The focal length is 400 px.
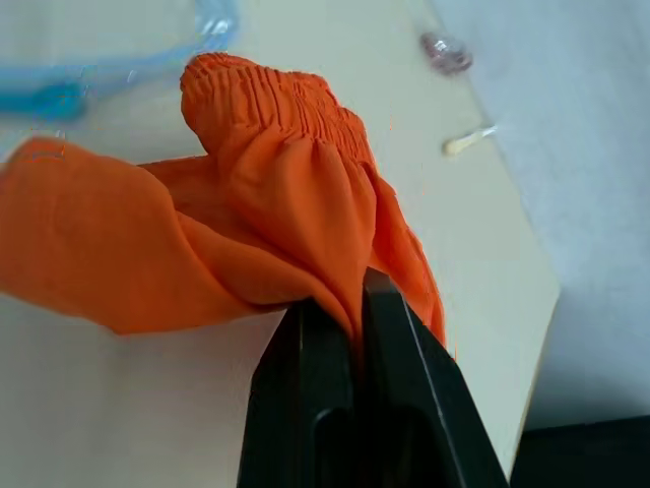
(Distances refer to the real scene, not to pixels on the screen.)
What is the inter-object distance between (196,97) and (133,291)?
0.243ft

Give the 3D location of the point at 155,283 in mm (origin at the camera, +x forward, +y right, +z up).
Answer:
(77, -31, -8)

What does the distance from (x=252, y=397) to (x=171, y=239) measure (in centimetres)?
3.4

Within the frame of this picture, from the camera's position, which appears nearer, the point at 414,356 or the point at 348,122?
the point at 414,356

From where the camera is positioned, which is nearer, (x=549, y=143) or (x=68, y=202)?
(x=68, y=202)

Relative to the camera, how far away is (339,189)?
0.297 ft

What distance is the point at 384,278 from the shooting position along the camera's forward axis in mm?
80

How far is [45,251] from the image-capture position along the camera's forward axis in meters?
0.076

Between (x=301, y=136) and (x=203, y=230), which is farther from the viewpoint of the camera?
(x=301, y=136)

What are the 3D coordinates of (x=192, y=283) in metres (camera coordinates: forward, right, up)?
(0.077, -0.024, -0.008)

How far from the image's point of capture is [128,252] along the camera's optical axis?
0.253 ft

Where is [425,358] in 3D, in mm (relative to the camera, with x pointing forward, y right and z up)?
(64, 17, -19)

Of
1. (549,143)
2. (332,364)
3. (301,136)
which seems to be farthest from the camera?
(549,143)

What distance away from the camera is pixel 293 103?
12.3 centimetres

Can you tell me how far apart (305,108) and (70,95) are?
0.162m

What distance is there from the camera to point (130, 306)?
7.8 cm

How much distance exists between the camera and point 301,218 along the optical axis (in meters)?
0.080

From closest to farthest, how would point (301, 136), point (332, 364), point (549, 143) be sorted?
point (332, 364), point (301, 136), point (549, 143)

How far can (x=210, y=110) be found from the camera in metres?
0.121

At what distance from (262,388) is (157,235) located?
36mm

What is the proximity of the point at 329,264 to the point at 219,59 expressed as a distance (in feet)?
0.319

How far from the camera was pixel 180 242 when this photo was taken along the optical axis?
76mm
